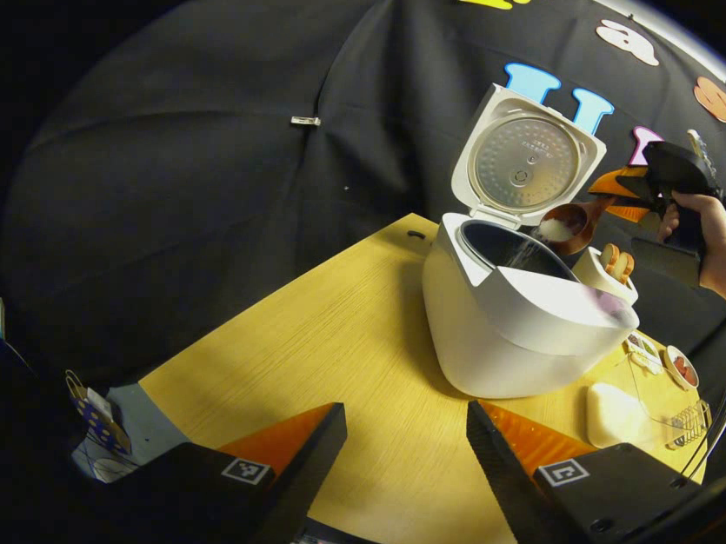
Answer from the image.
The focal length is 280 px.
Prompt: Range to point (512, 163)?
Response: 15 in

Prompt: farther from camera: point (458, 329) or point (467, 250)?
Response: point (467, 250)

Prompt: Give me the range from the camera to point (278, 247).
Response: 37 in

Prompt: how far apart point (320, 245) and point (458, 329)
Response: 30 in

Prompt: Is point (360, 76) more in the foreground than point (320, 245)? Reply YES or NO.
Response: YES

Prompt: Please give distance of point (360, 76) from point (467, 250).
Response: 29 in

